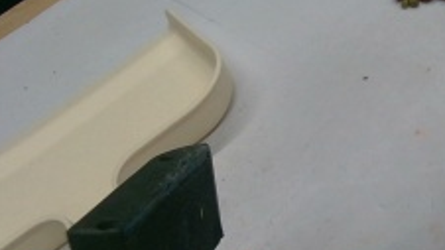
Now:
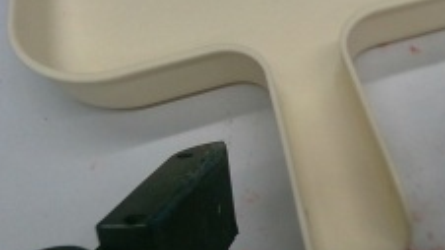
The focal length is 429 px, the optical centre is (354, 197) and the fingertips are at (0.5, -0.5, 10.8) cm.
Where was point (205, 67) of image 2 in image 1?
[34, 239]
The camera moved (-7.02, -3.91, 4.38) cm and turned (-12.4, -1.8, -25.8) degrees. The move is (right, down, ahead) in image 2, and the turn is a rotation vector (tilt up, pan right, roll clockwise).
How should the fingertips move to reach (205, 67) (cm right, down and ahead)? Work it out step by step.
In image 1: (34, 239)
Lens distortion: small
With the camera's turn undone = (34, 239) rotated by (12.4, 1.8, 25.8) degrees = (77, 6)
Parallax in x = 77 − 205 = -128 px
Pixels from centre = 77 − 354 = -277 px
Depth = (focal length × move right − pixels from centre × move ahead) / parallax = (429 × (-7.02) − (-277) × 4.38) / (-128) = (-3011.58 − (-1213.26)) / (-128) = -1798.32 / (-128) = 14.0 cm
Right of the camera = (x − centre x) × depth / focal length = (205 − 354) × 14.0 / 429 = -4.9 cm
Down from the camera = (y − centre y) × depth / focal length = (67 − 197) × 14.0 / 429 = -4.2 cm
From the fingertips = (right, down, depth) − fingertips = (-4.9, -4.2, 14.0) − (0.5, -0.5, 10.8) = (-5.4, -3.7, 3.2) cm
If I closed now, would that point be between the fingertips? no
